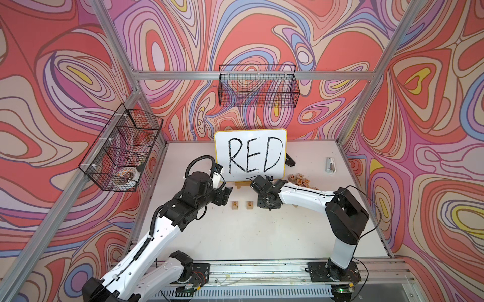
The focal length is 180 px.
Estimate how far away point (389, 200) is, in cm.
84.5
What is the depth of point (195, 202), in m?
0.545
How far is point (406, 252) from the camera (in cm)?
75.9
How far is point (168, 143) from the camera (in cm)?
124.1
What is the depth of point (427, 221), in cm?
67.0
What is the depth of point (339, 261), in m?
0.623
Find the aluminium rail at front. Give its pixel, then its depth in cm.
(366, 274), 67.2 cm
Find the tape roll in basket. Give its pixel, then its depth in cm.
(126, 172), 74.3 cm
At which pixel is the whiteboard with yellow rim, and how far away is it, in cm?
(241, 155), 91.2 cm
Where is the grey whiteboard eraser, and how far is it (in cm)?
(330, 163), 108.6 cm
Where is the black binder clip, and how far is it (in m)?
(290, 161), 1.096 m
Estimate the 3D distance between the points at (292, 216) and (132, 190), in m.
0.710
